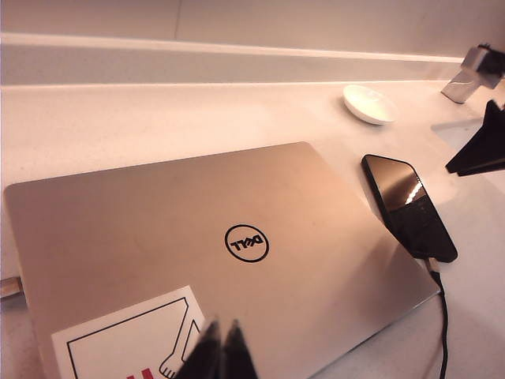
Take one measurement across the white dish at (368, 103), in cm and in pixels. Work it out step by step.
True size ≈ 9.4 cm
Opposite edges: (342, 92), (392, 117)
Apparent size = sqrt((392 - 342)^2 + (117 - 92)^2) = 56 px
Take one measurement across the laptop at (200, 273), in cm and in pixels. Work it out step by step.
True size ≈ 32.4 cm
Opposite edges: (26, 299), (400, 245)
Apparent size = sqrt((400 - 26)^2 + (299 - 245)^2) = 378 px
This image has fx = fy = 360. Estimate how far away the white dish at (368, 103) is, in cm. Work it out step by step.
Distance from the camera = focal length * true size / apparent size = 360 * 9.4 / 56 = 60.4 cm
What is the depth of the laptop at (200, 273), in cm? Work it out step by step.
Distance from the camera = focal length * true size / apparent size = 360 * 32.4 / 378 = 30.9 cm
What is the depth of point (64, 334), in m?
0.217
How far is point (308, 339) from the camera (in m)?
0.266
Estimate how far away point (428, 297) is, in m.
0.333
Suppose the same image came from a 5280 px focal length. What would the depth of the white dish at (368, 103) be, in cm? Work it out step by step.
Distance from the camera = focal length * true size / apparent size = 5280 * 9.4 / 56 = 886.3 cm
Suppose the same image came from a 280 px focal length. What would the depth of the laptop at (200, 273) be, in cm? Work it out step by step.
Distance from the camera = focal length * true size / apparent size = 280 * 32.4 / 378 = 24.0 cm
